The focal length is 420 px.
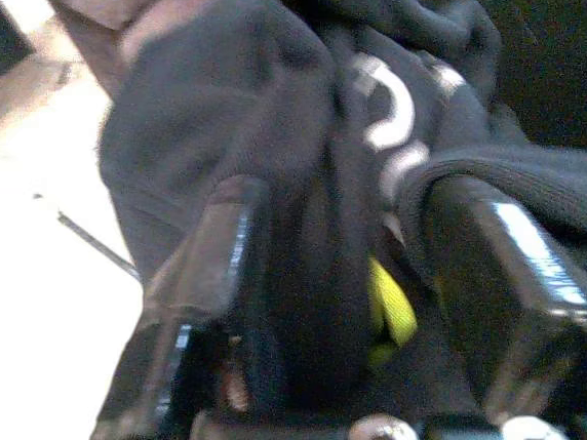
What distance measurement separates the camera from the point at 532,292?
2.41 inches

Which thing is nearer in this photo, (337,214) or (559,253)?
(559,253)

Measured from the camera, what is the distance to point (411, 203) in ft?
0.318

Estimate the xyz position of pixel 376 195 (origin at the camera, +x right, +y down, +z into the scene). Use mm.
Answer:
(23, -7, 118)

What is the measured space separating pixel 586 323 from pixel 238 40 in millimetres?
118

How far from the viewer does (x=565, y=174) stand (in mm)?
84

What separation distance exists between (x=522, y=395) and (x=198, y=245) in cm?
5.6

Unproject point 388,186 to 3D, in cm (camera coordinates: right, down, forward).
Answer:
(2.7, -0.9, 11.8)

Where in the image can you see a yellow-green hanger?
[389, 313]

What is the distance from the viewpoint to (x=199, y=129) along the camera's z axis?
128mm

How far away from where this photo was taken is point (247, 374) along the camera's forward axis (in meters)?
0.065

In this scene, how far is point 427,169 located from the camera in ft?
0.301

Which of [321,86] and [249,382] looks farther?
[321,86]

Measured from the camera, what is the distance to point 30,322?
96.8 centimetres

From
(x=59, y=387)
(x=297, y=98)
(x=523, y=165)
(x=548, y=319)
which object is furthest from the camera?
(x=59, y=387)

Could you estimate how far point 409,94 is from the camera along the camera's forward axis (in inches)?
5.39

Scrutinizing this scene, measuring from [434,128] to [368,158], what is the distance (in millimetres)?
31

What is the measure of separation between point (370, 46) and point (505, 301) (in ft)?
0.344
